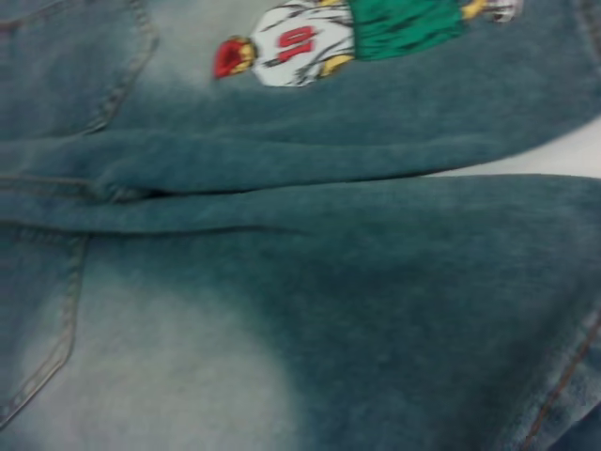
farthest of pixel (267, 269) and pixel (59, 244)	pixel (59, 244)
farthest of pixel (536, 58) and pixel (278, 102)	pixel (278, 102)
pixel (92, 188) range from camera (cm)	27.2
pixel (279, 320) z distance from camera (cm)	24.6
pixel (62, 225) depth from viewpoint (cm)	28.0
